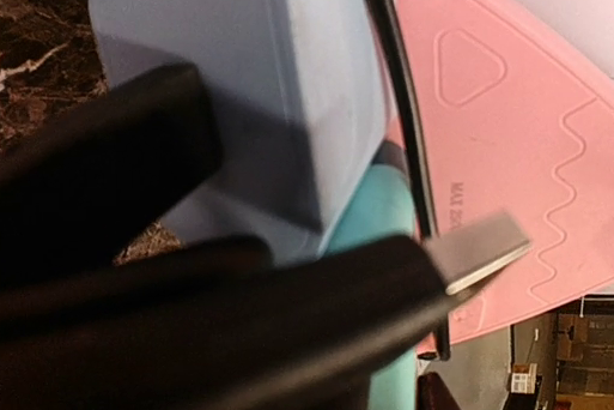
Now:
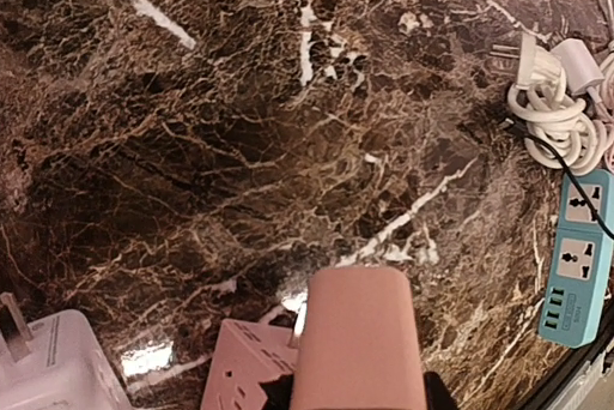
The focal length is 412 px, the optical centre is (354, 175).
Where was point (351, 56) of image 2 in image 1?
out of view
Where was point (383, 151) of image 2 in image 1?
out of view
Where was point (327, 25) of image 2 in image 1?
out of view
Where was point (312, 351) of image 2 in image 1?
moved
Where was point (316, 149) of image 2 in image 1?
out of view
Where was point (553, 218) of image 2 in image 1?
hidden
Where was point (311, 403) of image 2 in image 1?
moved
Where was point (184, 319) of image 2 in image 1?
out of view
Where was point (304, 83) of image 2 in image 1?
out of view
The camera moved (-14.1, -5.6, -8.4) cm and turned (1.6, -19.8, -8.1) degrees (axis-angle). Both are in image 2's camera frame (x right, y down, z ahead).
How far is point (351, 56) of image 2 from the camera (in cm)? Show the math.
In image 1: out of view, so can't triangulate
Depth by eye ≈ 20.0 cm
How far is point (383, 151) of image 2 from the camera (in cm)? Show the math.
In image 1: out of view, so can't triangulate
Depth by eye ≈ 21.4 cm
